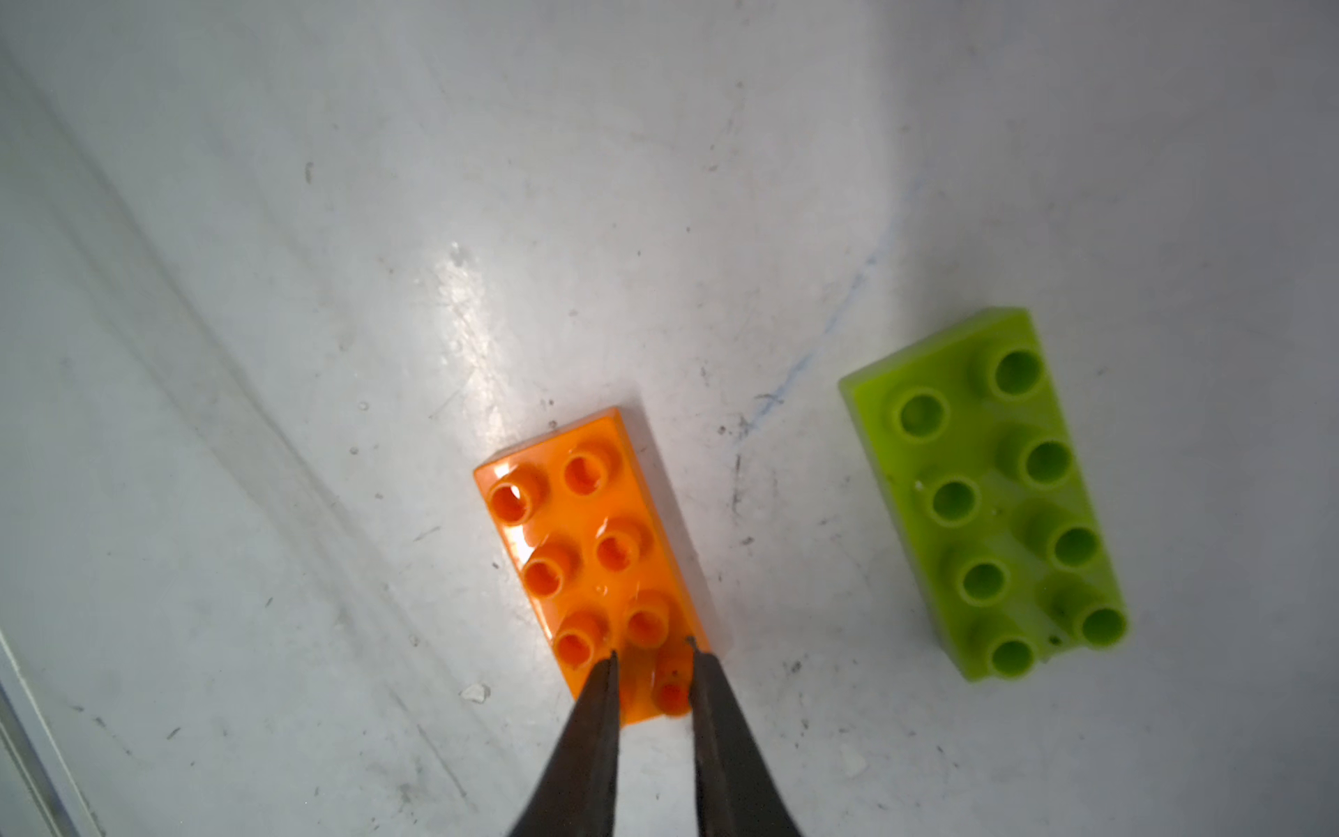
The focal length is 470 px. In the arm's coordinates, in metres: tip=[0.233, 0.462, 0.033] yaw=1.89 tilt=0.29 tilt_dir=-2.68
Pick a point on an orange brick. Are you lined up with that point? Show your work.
Orange brick: pixel (565, 492)
Where the gripper would land: (661, 679)
Error right in the picture ≈ -0.019 m
Error up in the picture ≈ 0.037 m
Picture right, in the arm's axes = (cos(yaw), sin(yaw)) = (cos(1.89), sin(1.89)) = (-0.314, 0.949)
Picture up, in the arm's axes = (-sin(yaw), cos(yaw)) = (-0.949, -0.314)
Move = error right × picture right + error up × picture up = -0.019 × (-0.314, 0.949) + 0.037 × (-0.949, -0.314) = (-0.029, -0.030) m
Target = tip + move = (0.233, 0.462) + (-0.029, -0.030) = (0.204, 0.432) m
Length of the move = √((-0.029)² + (-0.030)²) = 0.042 m
Lined up (within 0.02 m)? 0.042 ≥ 0.02, so no
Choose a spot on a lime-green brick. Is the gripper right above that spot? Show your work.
Lime-green brick: pixel (955, 408)
Where the gripper would land: (661, 679)
Error right in the picture ≈ 0.053 m
Error up in the picture ≈ 0.054 m
Picture right, in the arm's axes = (cos(yaw), sin(yaw)) = (cos(1.89), sin(1.89)) = (-0.314, 0.949)
Picture up, in the arm's axes = (-sin(yaw), cos(yaw)) = (-0.949, -0.314)
Move = error right × picture right + error up × picture up = 0.053 × (-0.314, 0.949) + 0.054 × (-0.949, -0.314) = (-0.068, 0.033) m
Target = tip + move = (0.233, 0.462) + (-0.068, 0.033) = (0.165, 0.495) m
Length of the move = √((-0.068)² + 0.033²) = 0.076 m
Lined up (within 0.02 m)? 0.076 ≥ 0.02, so no
